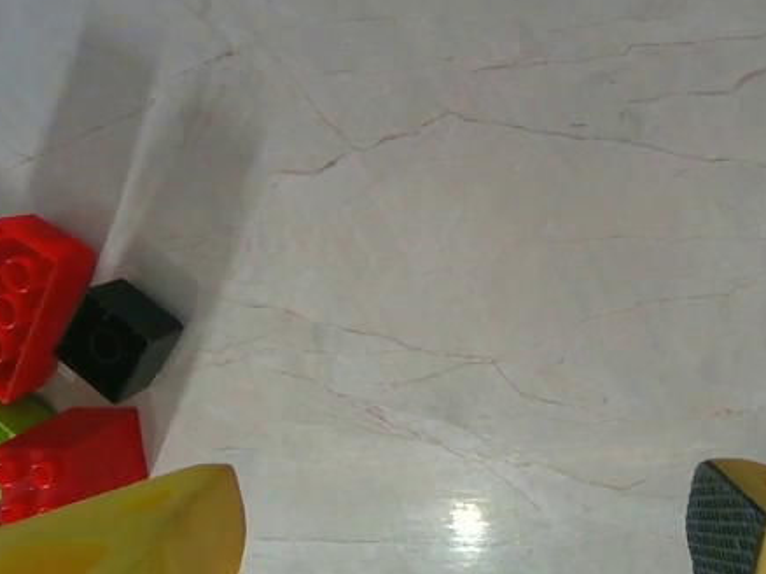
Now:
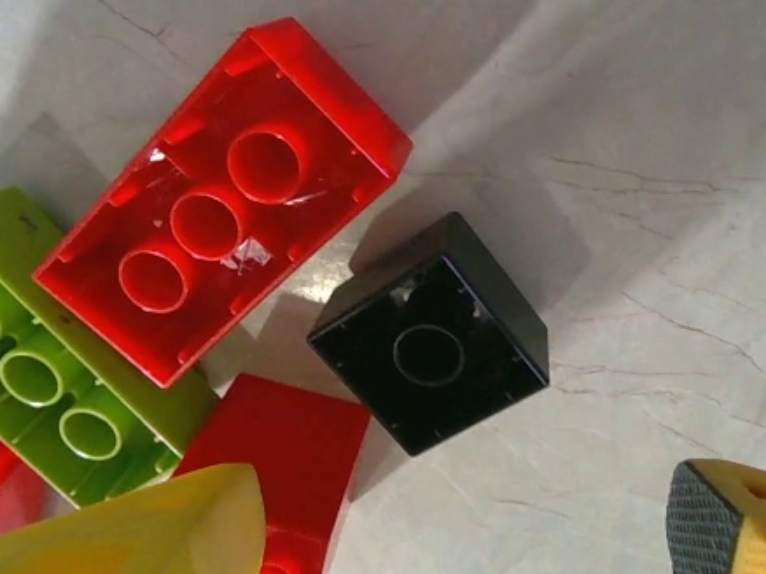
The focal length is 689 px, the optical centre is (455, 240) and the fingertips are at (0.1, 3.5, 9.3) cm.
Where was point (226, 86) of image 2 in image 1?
out of view
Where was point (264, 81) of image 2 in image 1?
[9, 240]
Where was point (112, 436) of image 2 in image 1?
out of view
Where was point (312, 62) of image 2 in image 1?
[33, 229]
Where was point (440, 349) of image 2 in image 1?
[109, 341]
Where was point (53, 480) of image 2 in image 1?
out of view
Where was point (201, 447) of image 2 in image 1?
[38, 436]
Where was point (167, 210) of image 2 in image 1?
out of view
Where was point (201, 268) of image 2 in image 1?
[7, 333]
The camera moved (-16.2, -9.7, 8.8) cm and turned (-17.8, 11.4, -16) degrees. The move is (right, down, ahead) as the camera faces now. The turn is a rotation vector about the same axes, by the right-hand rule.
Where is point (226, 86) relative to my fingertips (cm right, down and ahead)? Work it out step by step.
Match in image 1: out of view, so can't triangulate
Depth by eye ≈ 10.7 cm
Right of the camera = (x - centre x) * depth / focal length = (226 - 455) * 10.7 / 689 = -3.6 cm
Down from the camera = (y - centre y) * depth / focal length = (86 - 240) * 10.7 / 689 = -2.4 cm
Offset = (right, down, depth) - fingertips = (-3.6, -2.4, 10.7) - (0.1, 3.5, 9.3) = (-3.7, -5.9, 1.4) cm
Is that point where the fingertips would close? no
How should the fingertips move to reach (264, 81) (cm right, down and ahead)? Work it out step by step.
Match in image 1: (9, 240)
Lens distortion: small
With the camera's turn undone = (9, 240) rotated by (17.8, -11.4, 16) degrees = (-215, -185)
Disparity in x = -215 - 264 = -479 px
Pixels from centre = -215 - 455 = -670 px
Depth = (focal length * move right - pixels from centre * move ahead) / disparity = (689 * (-16.2) - (-670) * 8.8) / (-479) = (-11161.8 - (-5896)) / (-479) = -5265.8 / (-479) = 11.0 cm
Right of the camera = (x - centre x) * depth / focal length = (264 - 455) * 11.0 / 689 = -3.0 cm
Down from the camera = (y - centre y) * depth / focal length = (81 - 240) * 11.0 / 689 = -2.5 cm
Offset = (right, down, depth) - fingertips = (-3.0, -2.5, 11.0) - (0.1, 3.5, 9.3) = (-3.1, -6.0, 1.7) cm
Is that point where the fingertips would close? no
